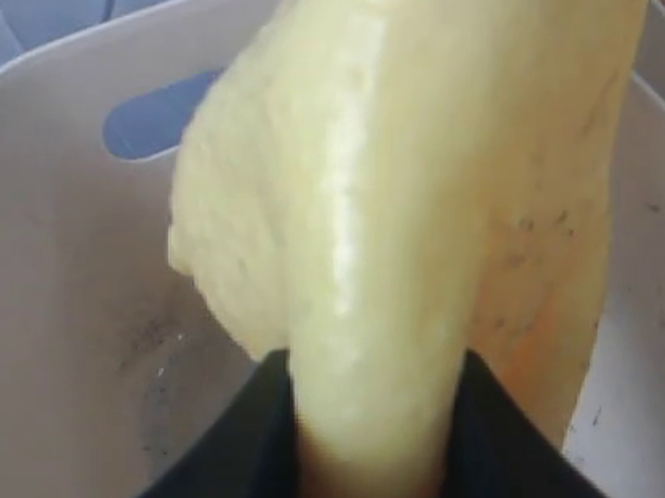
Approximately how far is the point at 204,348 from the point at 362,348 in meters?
0.227

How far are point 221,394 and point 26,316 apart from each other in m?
0.100

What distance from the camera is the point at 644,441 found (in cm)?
24.2

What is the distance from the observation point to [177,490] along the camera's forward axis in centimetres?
8.0

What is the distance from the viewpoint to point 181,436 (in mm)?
294

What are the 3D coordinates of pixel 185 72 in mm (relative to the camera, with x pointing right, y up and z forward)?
(-44, 52, 233)

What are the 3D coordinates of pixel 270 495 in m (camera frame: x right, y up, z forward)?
(-0.007, -0.026, 0.088)

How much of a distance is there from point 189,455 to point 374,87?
4.6 centimetres

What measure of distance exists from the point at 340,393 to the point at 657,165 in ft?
0.428

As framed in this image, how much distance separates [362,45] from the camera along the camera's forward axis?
92 mm

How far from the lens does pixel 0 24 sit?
1.301 feet

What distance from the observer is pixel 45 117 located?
8.61 inches

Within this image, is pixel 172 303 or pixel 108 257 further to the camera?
pixel 172 303

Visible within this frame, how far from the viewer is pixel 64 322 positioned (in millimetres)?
241

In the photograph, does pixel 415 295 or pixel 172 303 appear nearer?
pixel 415 295

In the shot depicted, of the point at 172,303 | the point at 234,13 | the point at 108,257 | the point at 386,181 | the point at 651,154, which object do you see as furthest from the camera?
the point at 172,303

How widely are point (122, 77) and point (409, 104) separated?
153 millimetres

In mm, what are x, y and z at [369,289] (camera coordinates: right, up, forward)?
(4, -5, 94)

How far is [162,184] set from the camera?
26.0 cm

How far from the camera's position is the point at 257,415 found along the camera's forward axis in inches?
3.75

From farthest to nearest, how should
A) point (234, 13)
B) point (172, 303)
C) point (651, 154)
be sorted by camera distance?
point (172, 303) → point (234, 13) → point (651, 154)

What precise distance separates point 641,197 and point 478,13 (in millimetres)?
126

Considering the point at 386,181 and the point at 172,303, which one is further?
the point at 172,303
